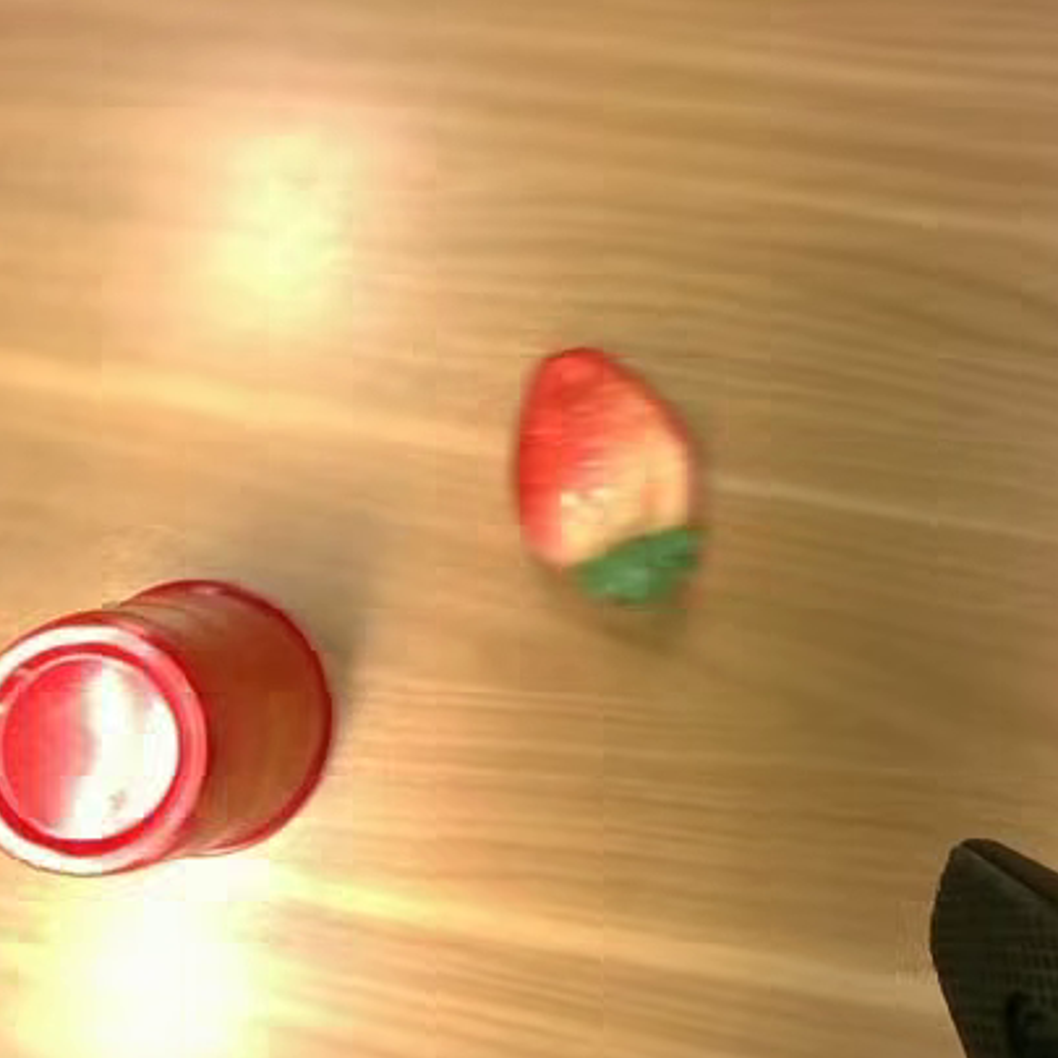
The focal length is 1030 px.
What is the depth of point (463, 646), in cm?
35.7
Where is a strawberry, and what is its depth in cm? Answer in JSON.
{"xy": [607, 476], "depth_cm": 30.9}
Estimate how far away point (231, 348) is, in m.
0.36
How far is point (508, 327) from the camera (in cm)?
36.4
